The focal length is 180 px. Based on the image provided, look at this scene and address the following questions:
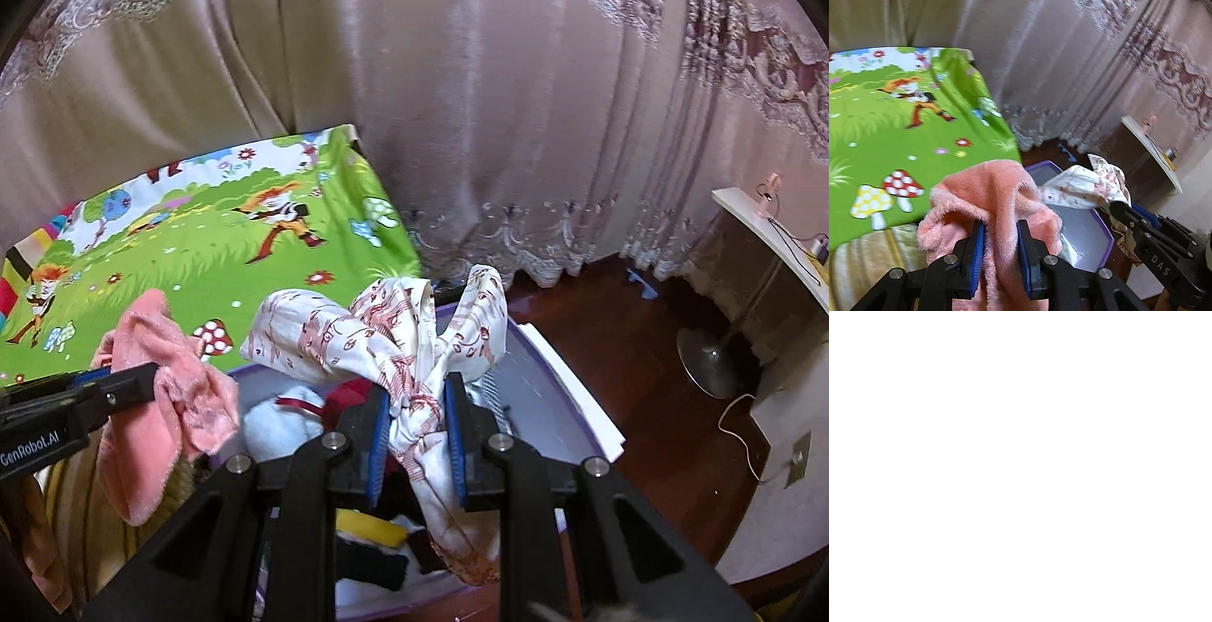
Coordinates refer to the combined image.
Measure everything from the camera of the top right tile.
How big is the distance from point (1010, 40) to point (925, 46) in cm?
33.1

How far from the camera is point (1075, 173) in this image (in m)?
0.164

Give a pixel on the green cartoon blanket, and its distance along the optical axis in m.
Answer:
[855, 149], 0.211 m

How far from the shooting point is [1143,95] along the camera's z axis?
131.6 centimetres

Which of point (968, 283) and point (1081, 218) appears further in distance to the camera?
point (1081, 218)

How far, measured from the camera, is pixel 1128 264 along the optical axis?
112.0cm

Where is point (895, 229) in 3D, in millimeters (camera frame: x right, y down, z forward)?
(-151, 88, 171)

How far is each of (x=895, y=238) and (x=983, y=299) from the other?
13.6 cm

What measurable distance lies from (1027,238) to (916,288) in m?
0.061

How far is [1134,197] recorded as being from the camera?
1.617 meters

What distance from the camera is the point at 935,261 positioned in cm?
6.6

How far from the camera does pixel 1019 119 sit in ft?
3.356

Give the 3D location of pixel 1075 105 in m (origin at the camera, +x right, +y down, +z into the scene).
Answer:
(0.477, -0.436, 1.470)

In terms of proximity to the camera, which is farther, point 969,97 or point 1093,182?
point 969,97

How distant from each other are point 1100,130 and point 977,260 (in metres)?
1.771

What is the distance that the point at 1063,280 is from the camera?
5.9 cm

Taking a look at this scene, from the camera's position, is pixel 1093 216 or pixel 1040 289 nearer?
pixel 1040 289

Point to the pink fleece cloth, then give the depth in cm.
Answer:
(994, 209), 10.3 cm

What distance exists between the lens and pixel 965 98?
1.439 ft
